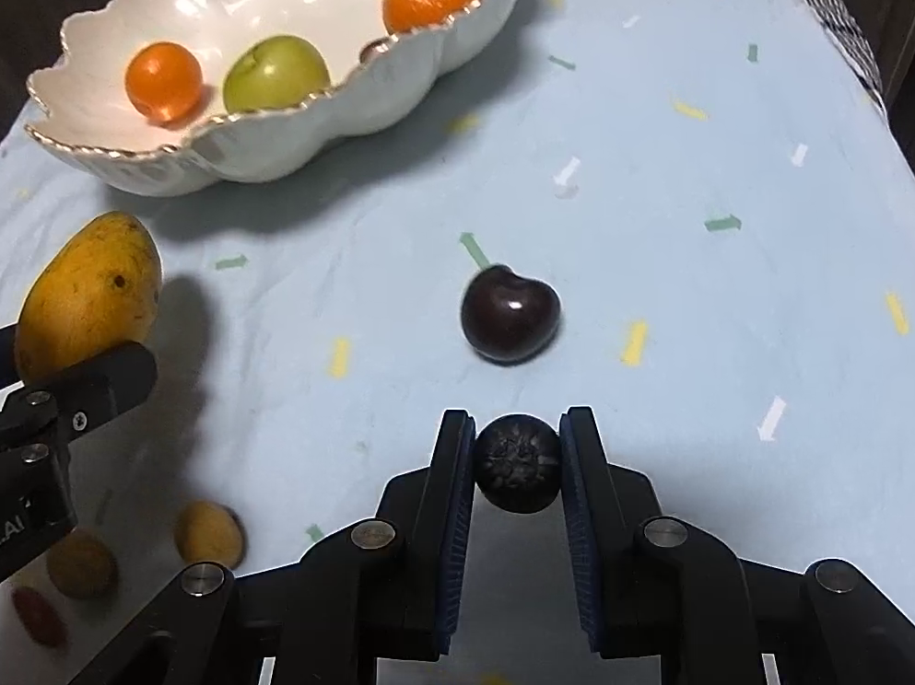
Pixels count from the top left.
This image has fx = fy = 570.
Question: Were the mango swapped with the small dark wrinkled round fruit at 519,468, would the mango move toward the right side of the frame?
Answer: yes

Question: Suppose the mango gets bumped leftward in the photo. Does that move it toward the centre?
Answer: no

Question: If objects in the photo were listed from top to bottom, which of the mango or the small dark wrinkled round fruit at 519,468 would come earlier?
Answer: the mango

